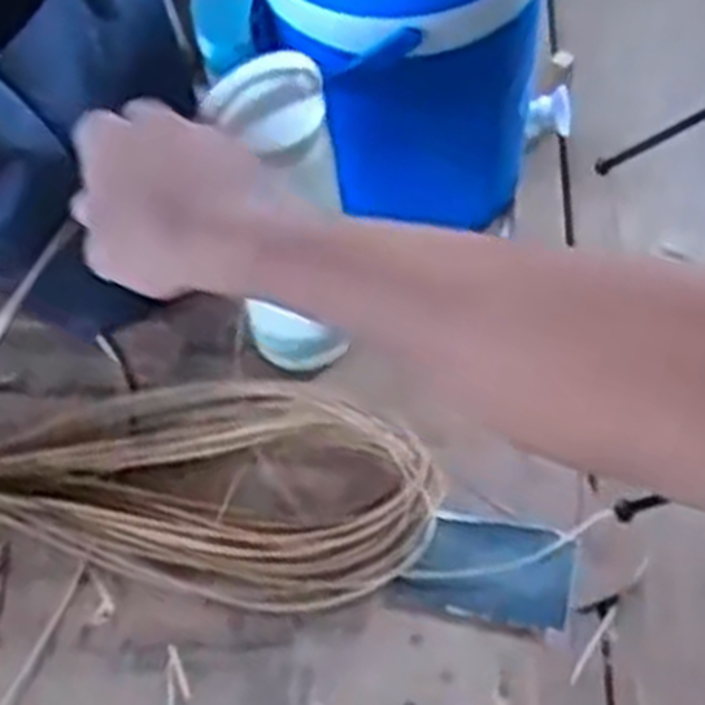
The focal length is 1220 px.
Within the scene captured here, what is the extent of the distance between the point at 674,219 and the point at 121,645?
3.829 ft

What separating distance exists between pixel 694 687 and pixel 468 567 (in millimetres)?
742

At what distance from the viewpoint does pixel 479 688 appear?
0.689 meters

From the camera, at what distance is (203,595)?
724 millimetres

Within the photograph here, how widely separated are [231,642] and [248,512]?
72 millimetres

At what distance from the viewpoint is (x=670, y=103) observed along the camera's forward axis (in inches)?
67.60

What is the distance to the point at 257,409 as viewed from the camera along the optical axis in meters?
0.748

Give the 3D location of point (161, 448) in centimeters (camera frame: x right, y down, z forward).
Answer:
(-11.5, 5.6, 76.0)

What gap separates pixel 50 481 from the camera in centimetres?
74.8

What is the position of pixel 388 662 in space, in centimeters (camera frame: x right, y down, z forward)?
(2.0, 16.6, 69.7)

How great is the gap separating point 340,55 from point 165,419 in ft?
0.808

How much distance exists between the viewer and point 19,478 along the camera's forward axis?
0.749 m

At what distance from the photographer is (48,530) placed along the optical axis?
742mm

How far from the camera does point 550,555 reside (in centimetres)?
71.3

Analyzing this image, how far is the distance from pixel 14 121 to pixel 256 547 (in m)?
0.278

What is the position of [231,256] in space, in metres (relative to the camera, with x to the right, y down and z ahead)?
(-0.050, -0.041, 0.510)

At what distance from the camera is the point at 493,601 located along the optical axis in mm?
705
